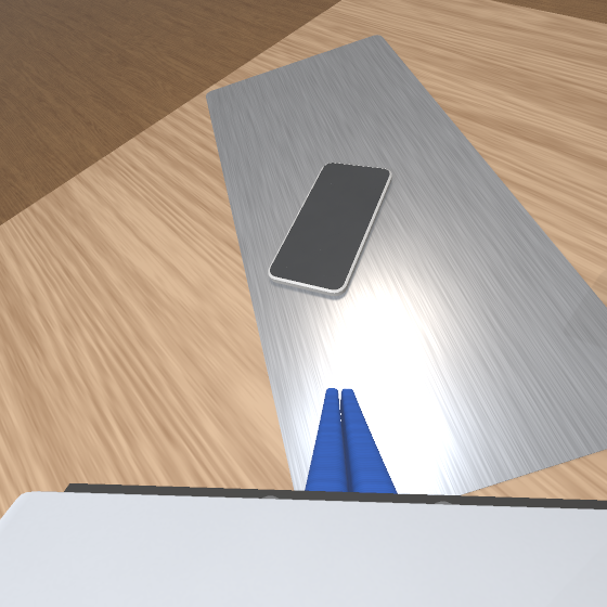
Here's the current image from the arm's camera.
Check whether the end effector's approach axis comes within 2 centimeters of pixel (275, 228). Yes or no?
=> No
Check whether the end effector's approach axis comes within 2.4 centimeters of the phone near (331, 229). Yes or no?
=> Yes
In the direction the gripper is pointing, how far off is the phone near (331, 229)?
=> The phone near (331, 229) is 27.0 centimeters ahead.
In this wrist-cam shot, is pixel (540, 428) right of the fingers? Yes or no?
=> Yes
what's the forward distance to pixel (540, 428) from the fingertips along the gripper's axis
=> About 10.7 centimeters along the axis.
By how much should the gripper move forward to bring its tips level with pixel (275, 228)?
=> 29.5 centimeters or so.
